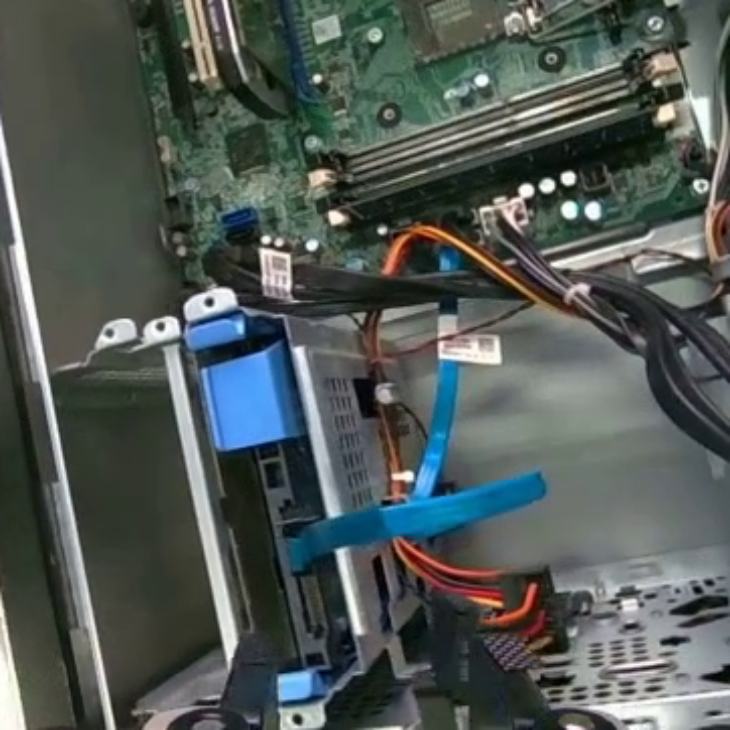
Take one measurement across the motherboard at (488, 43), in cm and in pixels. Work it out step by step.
Actual span ~ 25.4 cm
Edges: (146, 82), (677, 23)
Span in pixels = sqrt((677 - 146)**2 + (82 - 23)**2) = 534 px
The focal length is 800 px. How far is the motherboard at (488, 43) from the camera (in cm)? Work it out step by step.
Distance = focal length * actual span / span in pixels = 800 * 25.4 / 534 = 38.1 cm
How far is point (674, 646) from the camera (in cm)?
25.9
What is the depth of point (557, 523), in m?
0.361
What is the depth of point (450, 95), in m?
0.364
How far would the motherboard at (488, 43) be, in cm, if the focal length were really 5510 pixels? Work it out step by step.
Distance = focal length * actual span / span in pixels = 5510 * 25.4 / 534 = 262.1 cm
